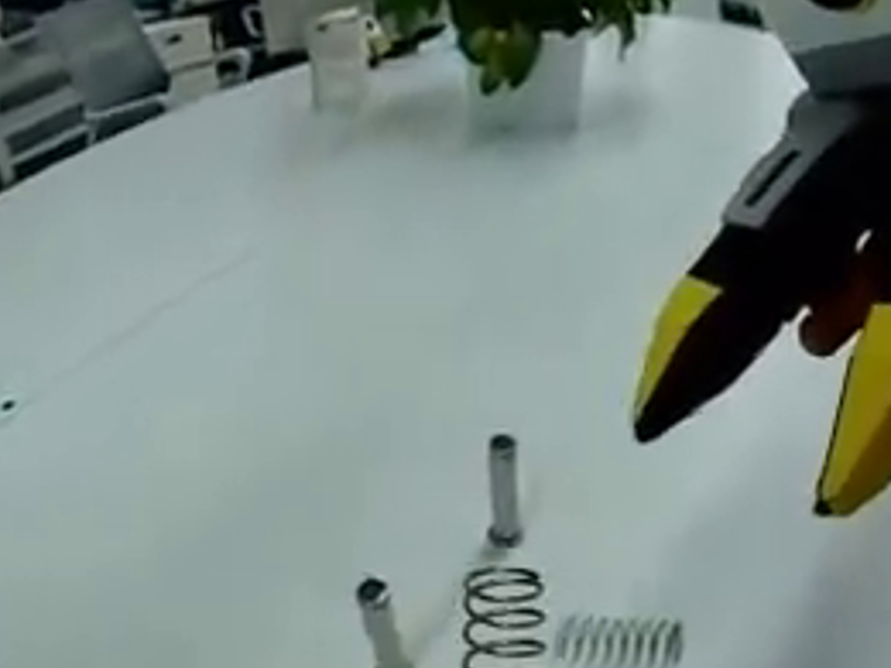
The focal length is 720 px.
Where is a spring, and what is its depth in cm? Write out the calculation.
Pixel: (591, 642)
Endpoints: (560, 641), (683, 646)
Size in the image = sqrt((683 - 560)^2 + (646 - 641)^2) = 123 px
Actual size: about 5.2 cm
Distance = focal length * actual size / size in the image = 720 * 5.2 / 123 = 30.4 cm
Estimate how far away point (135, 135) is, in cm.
96.6
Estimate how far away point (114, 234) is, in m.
0.645
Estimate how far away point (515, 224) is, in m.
0.603
